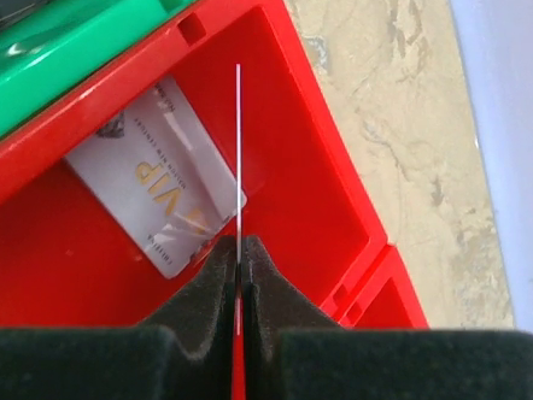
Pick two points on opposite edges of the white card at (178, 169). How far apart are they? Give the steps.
Real span ≈ 5.5 cm
Edge pixels: (116, 219), (212, 142)
Span in pixels = sqrt((212 - 116)^2 + (219 - 142)^2) = 123 px
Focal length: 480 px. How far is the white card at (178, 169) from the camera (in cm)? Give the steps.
Distance = focal length * real span / span in pixels = 480 * 5.5 / 123 = 21.5 cm
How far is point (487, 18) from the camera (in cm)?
36.3
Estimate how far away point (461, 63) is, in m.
0.365
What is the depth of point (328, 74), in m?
0.274
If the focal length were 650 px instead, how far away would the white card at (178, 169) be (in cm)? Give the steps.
Distance = focal length * real span / span in pixels = 650 * 5.5 / 123 = 29.1 cm
